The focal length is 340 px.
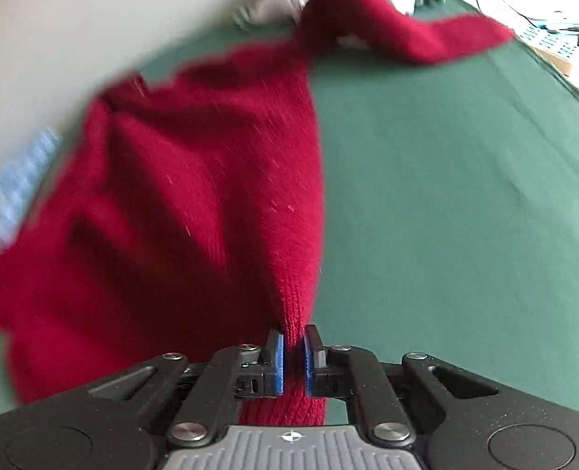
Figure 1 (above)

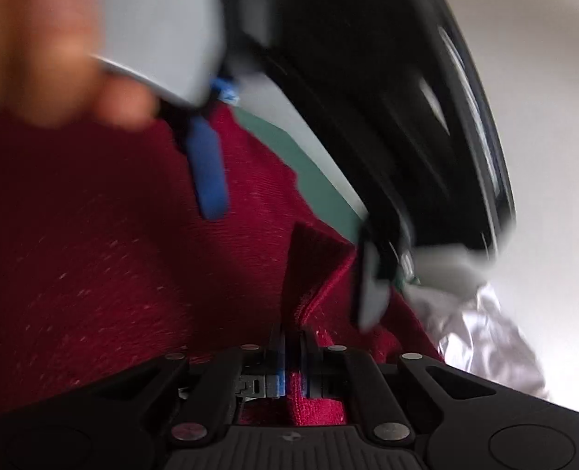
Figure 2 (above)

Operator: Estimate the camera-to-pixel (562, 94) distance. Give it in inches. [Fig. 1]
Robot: around 10.5 inches
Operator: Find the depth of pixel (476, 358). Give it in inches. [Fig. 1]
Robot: around 7.1 inches
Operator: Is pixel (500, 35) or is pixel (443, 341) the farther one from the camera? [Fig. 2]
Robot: pixel (500, 35)
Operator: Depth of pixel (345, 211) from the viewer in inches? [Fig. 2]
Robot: around 23.3 inches
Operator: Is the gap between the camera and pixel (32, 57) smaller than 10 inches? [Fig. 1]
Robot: no
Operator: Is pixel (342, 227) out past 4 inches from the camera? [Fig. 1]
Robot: yes
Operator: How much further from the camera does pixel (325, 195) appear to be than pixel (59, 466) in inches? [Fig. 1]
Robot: around 9.7 inches
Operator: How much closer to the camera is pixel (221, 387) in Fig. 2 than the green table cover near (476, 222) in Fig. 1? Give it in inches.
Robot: 6.1 inches
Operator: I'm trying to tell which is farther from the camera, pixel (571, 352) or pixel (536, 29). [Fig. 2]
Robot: pixel (536, 29)
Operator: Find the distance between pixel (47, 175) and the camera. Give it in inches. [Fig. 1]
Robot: around 20.1 inches
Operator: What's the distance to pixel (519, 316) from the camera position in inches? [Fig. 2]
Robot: around 16.2 inches
